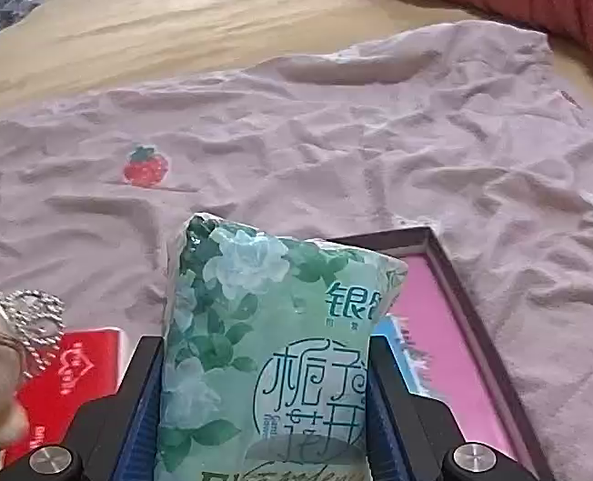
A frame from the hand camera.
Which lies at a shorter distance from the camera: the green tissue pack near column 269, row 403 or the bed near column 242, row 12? the green tissue pack
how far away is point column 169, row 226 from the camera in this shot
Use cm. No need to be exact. approximately 53 cm
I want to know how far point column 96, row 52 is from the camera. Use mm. approximately 1000 mm
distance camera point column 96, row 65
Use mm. approximately 931 mm
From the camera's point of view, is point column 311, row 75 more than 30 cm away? yes
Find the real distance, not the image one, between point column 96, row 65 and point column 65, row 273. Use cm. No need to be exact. approximately 56 cm
